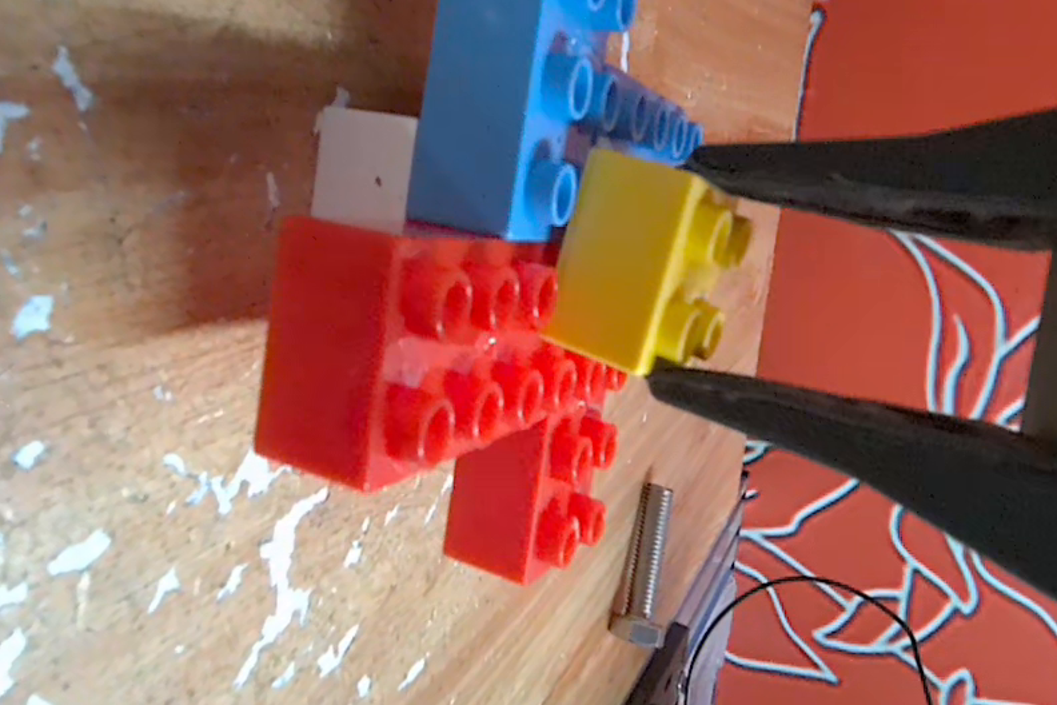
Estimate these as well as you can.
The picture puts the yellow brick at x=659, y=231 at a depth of 14.7 cm.
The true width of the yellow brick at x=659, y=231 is 2.6 cm.
